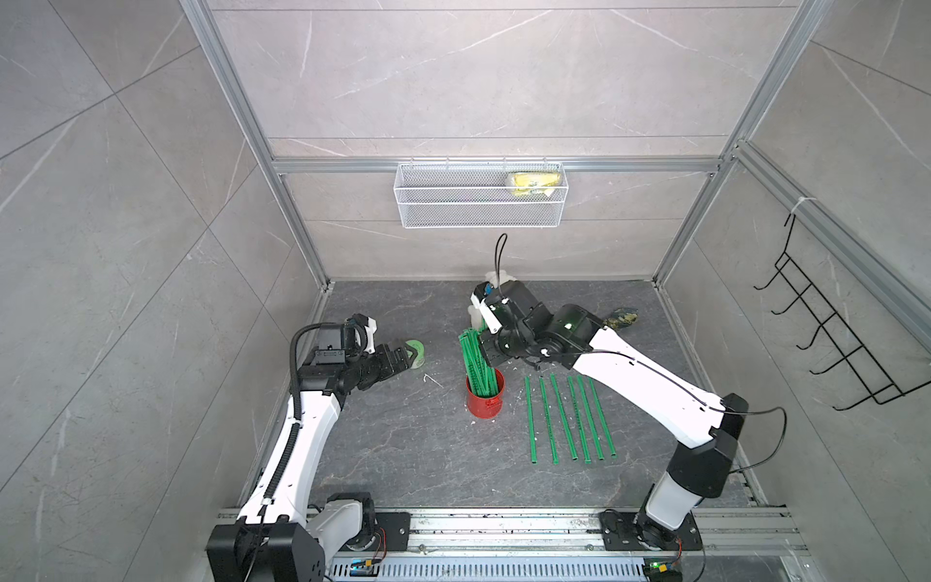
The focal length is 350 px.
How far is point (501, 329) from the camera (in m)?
0.632
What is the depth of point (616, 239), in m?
1.152
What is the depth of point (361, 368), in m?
0.659
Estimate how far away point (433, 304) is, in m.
1.171
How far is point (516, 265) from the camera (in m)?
1.231
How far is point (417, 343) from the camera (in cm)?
100.2
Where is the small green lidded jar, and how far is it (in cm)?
(416, 345), 100.3 cm
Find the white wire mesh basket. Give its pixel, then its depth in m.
(528, 194), 0.908 m
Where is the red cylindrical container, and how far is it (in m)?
(484, 408), 0.853 m
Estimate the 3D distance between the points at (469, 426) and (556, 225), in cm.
58.3
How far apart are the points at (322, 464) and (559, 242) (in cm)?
92.6
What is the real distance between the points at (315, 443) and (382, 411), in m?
0.458
